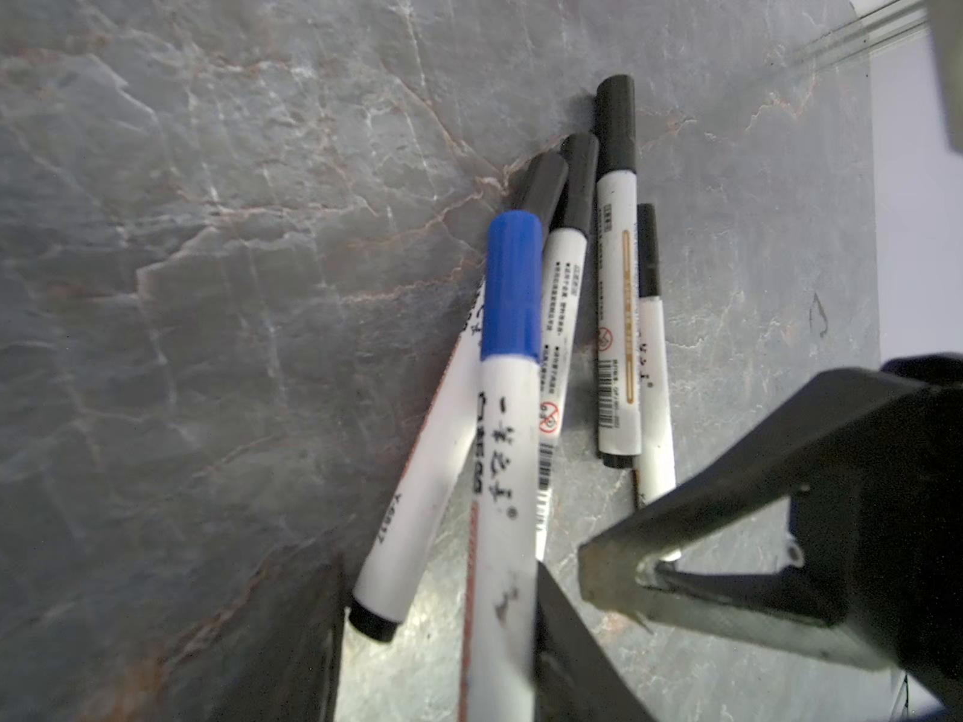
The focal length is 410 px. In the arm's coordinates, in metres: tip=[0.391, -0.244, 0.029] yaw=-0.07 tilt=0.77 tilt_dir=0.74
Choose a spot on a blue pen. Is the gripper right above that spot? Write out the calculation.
Blue pen: pixel (508, 439)
Spot straight below the gripper: (418, 592)
Gap right in the image ≈ 0.007 m
Gap up in the image ≈ 0.034 m
Image right, in the arm's axes = (cos(yaw), sin(yaw)) = (cos(-0.07), sin(-0.07)) = (0.998, -0.070)
Image up, in the arm's axes = (-sin(yaw), cos(yaw)) = (0.070, 0.998)
Move = gap right × image right + gap up × image up = 0.007 × (0.998, -0.070) + 0.034 × (0.070, 0.998) = (0.009, 0.033) m
New position = tip + move = (0.391, -0.244) + (0.009, 0.033) = (0.400, -0.211) m
Length of the move = √(0.009² + 0.033²) = 0.034 m
Lined up (within 0.02 m)? 0.034 ≥ 0.02, so no
